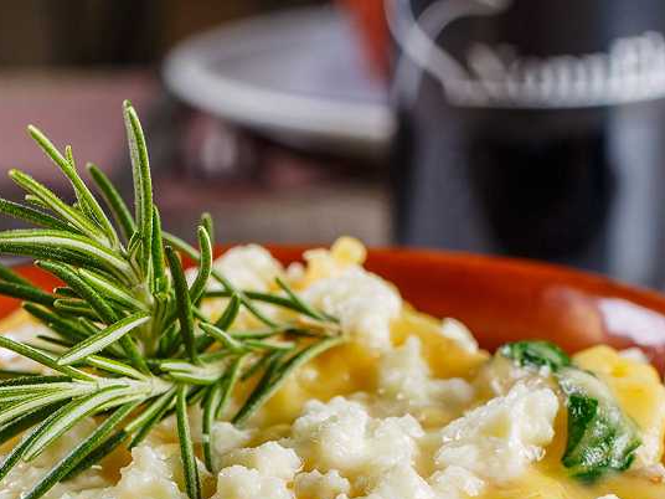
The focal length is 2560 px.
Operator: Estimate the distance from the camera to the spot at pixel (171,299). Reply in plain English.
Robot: Around 33.4 cm.
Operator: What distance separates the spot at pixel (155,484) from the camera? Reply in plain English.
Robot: It's about 30.9 cm away.
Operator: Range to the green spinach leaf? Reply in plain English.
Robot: Close to 32.4 cm.
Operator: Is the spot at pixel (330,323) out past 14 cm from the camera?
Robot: Yes
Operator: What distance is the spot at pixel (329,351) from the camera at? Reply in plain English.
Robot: The camera is 34.4 cm from the spot at pixel (329,351).
